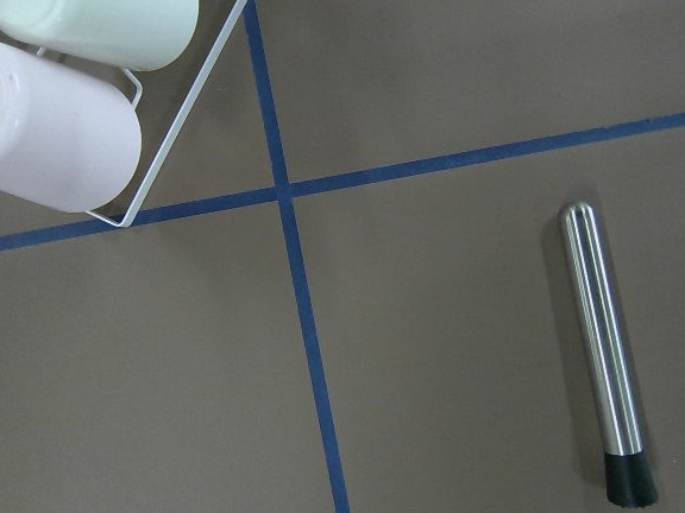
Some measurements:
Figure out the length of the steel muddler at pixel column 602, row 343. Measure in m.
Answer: roughly 0.209 metres
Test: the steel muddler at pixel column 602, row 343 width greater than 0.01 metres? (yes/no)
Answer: yes
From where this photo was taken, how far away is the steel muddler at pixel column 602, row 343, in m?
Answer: roughly 0.383 metres
